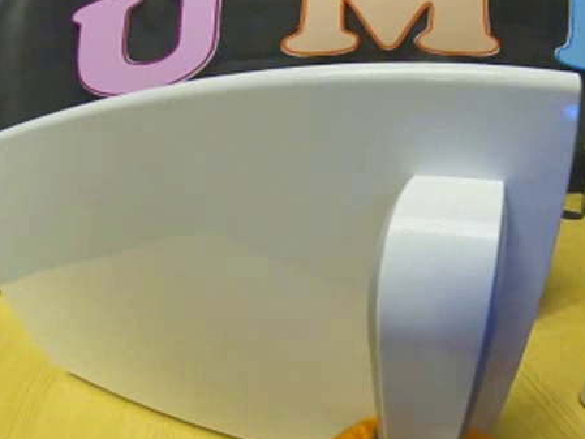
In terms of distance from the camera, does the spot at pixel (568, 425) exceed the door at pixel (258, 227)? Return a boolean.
true
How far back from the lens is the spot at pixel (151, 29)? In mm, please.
about 605 mm
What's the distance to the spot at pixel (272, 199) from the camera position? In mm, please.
about 111 mm
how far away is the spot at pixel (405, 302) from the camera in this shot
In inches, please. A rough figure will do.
about 3 in
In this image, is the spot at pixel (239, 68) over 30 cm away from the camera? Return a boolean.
true
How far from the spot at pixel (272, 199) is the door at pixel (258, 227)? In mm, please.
about 11 mm
